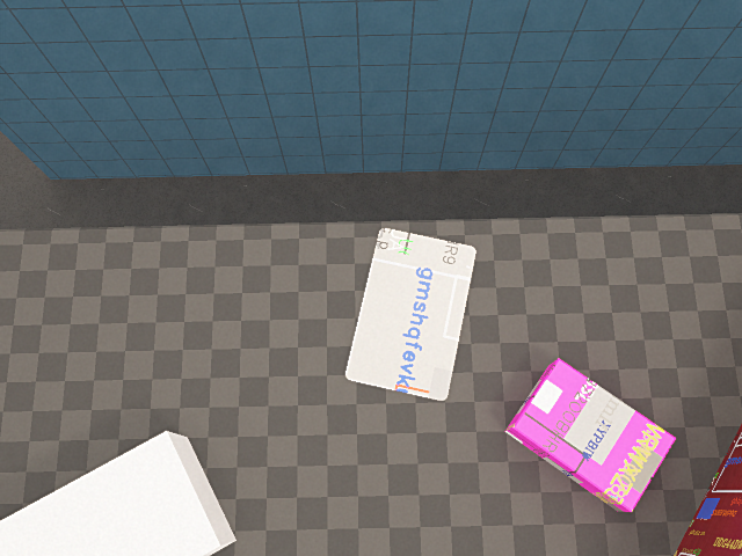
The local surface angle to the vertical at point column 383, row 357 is 90 deg.
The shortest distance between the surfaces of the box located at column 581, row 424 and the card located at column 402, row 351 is 3.4 centimetres.
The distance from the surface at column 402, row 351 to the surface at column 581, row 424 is 9.6 centimetres.
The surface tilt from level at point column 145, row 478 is 0 deg.
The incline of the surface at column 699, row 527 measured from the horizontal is 90 deg.
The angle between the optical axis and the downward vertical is 16 deg.
